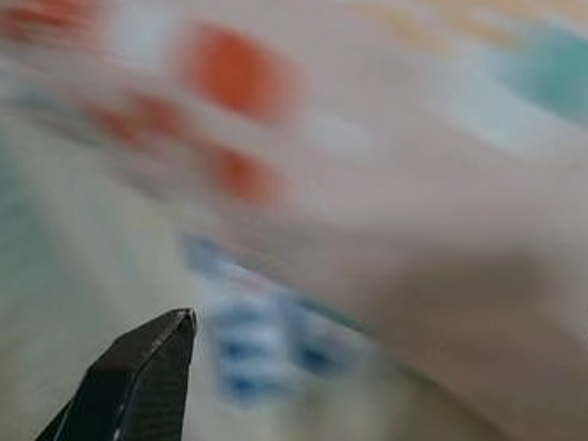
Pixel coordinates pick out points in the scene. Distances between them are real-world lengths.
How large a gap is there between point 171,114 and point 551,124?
125mm

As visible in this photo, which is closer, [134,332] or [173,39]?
[134,332]

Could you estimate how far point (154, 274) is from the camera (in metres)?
0.29

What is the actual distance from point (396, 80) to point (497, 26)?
0.086 ft

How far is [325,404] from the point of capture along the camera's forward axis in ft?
0.83

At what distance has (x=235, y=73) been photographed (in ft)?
0.64

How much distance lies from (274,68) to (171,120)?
2.13 inches

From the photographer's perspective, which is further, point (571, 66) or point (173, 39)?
point (173, 39)

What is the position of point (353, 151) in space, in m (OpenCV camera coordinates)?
(0.016, -0.018, 0.175)

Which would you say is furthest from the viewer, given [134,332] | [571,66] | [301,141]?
[301,141]

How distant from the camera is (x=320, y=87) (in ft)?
0.58

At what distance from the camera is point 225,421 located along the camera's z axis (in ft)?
0.86

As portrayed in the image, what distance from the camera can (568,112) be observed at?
13.8 centimetres

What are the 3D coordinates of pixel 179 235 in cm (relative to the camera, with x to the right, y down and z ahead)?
(-4.8, 0.7, 29.4)

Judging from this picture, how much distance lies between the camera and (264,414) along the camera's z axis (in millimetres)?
257

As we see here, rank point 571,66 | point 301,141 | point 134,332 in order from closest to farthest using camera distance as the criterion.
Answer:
point 134,332
point 571,66
point 301,141

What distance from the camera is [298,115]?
18.3 cm

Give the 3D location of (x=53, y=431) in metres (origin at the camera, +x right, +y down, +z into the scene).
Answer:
(-0.027, 0.024, 0.079)

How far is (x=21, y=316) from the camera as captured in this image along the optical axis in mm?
851

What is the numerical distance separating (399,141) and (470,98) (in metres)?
0.02

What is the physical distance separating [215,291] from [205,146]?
0.257 feet

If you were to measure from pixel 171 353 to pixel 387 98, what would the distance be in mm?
89
